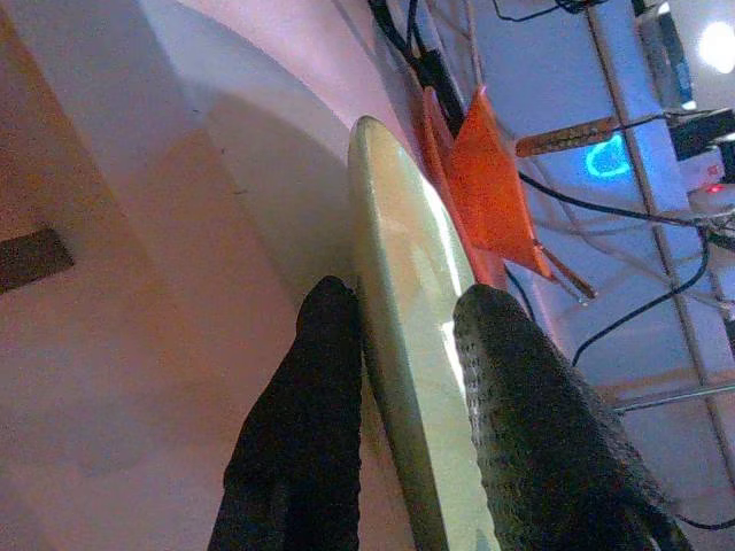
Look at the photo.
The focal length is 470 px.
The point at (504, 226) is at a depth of 39.1 cm.
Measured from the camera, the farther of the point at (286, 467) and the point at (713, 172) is the point at (713, 172).
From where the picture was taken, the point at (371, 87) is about 31.8 cm away.
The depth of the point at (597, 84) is 52.4 cm.
